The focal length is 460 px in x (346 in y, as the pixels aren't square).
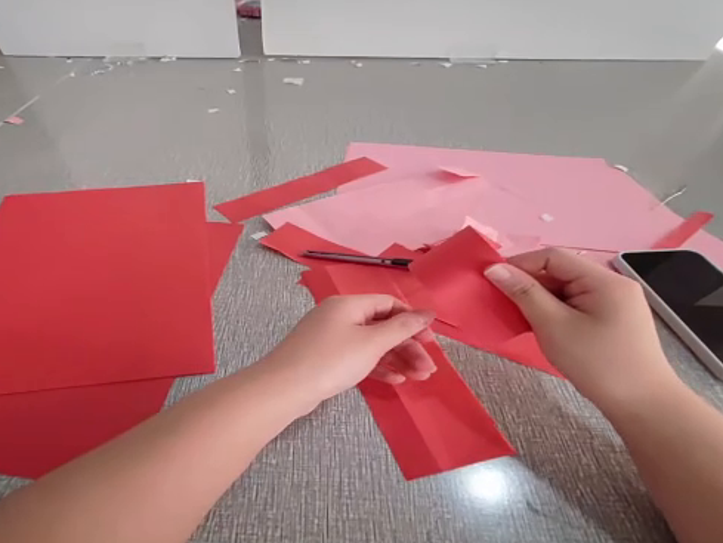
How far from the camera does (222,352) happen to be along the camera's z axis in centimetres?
32.1

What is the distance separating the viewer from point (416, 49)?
82.8 centimetres

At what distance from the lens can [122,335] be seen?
31.8 cm

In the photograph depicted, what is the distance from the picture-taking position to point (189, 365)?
0.309 metres

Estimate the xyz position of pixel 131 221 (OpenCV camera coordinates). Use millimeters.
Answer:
(-226, -65, 426)

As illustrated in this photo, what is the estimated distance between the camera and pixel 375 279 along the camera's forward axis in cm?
38.8

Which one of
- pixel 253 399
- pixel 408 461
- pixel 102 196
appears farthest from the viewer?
pixel 102 196

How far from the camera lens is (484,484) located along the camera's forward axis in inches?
10.94

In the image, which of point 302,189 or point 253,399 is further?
point 302,189

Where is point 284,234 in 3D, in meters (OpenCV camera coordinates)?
(-0.073, -0.046, 0.426)

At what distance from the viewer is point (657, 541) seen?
0.886ft

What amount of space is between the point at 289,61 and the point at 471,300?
2.626 ft

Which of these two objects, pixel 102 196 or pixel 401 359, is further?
pixel 102 196

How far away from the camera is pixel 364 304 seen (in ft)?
0.912

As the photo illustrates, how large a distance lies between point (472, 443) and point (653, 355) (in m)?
0.120

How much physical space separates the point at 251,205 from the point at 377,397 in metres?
0.279

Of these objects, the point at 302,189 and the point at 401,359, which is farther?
the point at 302,189

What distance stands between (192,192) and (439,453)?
386 mm

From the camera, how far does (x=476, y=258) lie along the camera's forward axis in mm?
278

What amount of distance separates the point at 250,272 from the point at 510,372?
0.218 meters

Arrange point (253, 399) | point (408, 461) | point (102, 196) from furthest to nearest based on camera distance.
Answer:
point (102, 196) → point (408, 461) → point (253, 399)

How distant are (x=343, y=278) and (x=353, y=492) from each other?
19.7cm

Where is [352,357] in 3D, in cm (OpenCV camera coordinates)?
(-0.6, 6.0, 25.0)
